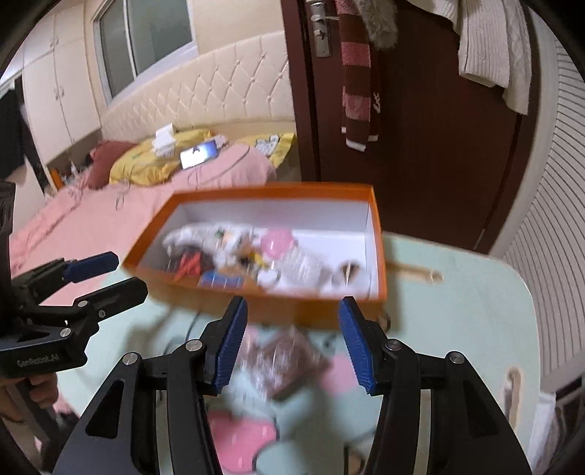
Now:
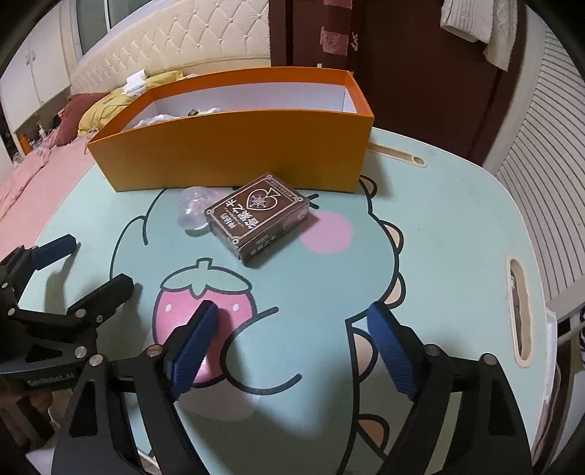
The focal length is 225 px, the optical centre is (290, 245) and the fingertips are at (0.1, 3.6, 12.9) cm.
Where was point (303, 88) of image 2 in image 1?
[326, 208]
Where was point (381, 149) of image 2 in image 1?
[401, 268]
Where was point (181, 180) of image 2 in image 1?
[214, 307]
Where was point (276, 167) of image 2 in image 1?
[299, 314]
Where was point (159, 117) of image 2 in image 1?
[188, 232]
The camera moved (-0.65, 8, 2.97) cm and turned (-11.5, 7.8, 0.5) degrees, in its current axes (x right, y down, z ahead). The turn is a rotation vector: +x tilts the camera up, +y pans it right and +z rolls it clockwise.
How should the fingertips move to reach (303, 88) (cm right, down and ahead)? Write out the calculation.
Same point in image 1: (326, 208)
Lens distortion: too large to triangulate
Estimated depth ≈ 19.6 cm
Right of the camera ≈ 1.4 cm
Down from the camera ≈ -16.8 cm
From the fingertips = (right, down, depth) - fingertips = (1.4, -16.8, 19.6) - (0.1, 3.6, 12.9) = (1.3, -20.4, 6.7) cm
Is that point where the fingertips would close? no
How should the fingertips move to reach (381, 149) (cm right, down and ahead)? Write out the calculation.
Same point in image 1: (401, 268)
Lens distortion: too large to triangulate
Estimated depth ≈ 20.6 cm
Right of the camera ≈ 9.6 cm
Down from the camera ≈ -10.2 cm
From the fingertips = (right, down, depth) - fingertips = (9.6, -10.2, 20.6) - (0.1, 3.6, 12.9) = (9.5, -13.8, 7.7) cm
Is that point where the fingertips would close? no
